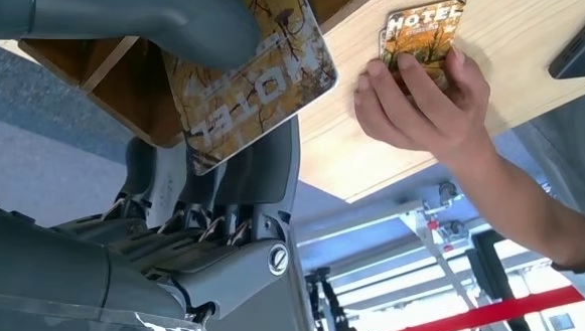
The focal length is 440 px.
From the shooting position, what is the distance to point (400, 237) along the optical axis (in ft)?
9.647

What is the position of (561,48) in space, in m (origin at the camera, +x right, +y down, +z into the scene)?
(0.221, -0.097, 0.383)

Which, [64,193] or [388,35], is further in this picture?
[64,193]

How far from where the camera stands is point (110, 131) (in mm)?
1539

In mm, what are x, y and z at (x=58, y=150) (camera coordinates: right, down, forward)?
(-860, -56, 1510)

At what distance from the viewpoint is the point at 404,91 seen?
35.7cm

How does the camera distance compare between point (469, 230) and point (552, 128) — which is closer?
point (552, 128)

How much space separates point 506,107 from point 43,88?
132.3cm

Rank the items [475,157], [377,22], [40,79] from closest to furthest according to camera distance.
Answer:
[377,22] < [475,157] < [40,79]

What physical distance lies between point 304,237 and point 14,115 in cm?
170.7

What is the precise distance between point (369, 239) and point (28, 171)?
204.0cm

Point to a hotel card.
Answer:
(252, 69)

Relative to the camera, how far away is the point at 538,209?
456 millimetres

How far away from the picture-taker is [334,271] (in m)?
3.119

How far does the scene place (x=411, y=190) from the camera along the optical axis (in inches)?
97.16

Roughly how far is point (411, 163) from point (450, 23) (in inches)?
8.03

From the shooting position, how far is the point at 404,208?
97.67 inches

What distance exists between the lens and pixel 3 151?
138.5 cm
